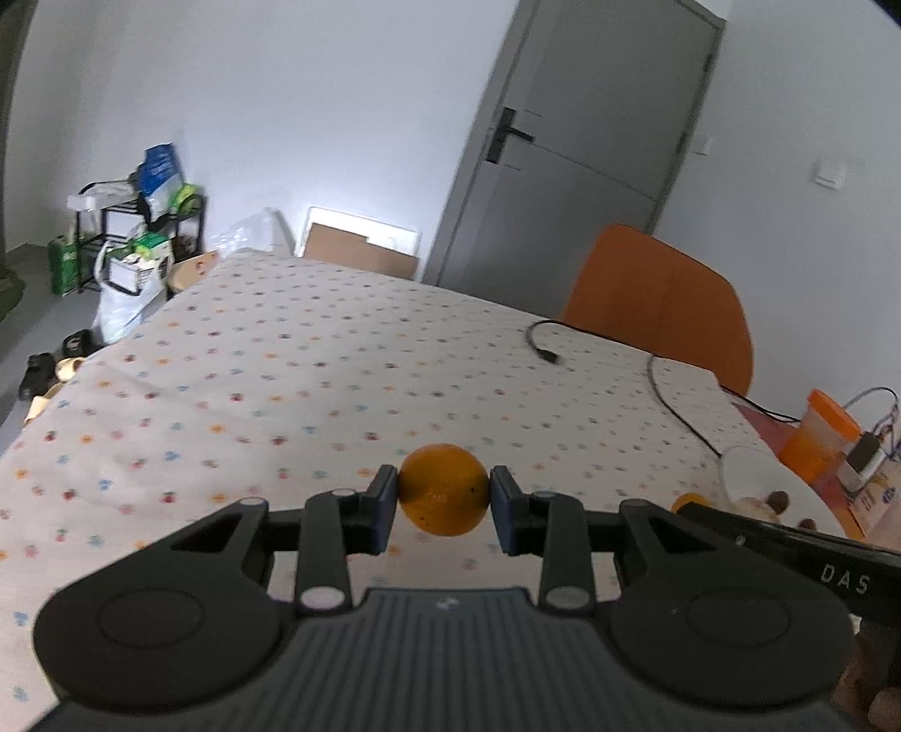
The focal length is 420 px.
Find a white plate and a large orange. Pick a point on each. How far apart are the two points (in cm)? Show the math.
White plate: pixel (749, 471), depth ≈ 31.1 cm
Large orange: pixel (442, 483), depth ≈ 14.2 cm
Gap in the image plane ≈ 28.7 cm
Depth gap = 31.1 - 14.2 = 16.9 cm
Distance = √(gap in the image plane² + depth gap²) = √(28.7² + 16.9²) = 33.3 cm
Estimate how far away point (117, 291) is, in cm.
115.9
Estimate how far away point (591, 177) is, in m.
1.50
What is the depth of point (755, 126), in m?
0.99
